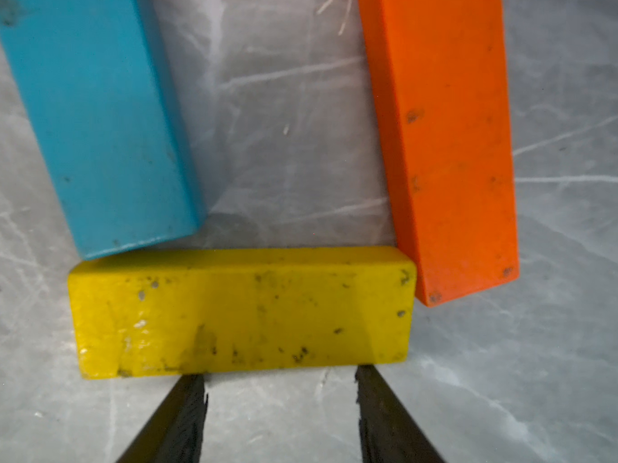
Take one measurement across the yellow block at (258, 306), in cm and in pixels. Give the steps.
True size ≈ 9.0 cm
Edges: (73, 316), (413, 299)
Size in pixels = sqrt((413 - 73)^2 + (316 - 299)^2) = 340 px
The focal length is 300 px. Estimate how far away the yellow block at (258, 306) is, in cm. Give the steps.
Depth = focal length * true size / size in pixels = 300 * 9.0 / 340 = 7.9 cm
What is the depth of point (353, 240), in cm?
9.6
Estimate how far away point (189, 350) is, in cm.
8.2
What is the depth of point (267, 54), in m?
0.082
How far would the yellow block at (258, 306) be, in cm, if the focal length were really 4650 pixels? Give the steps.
Depth = focal length * true size / size in pixels = 4650 * 9.0 / 340 = 123.1 cm
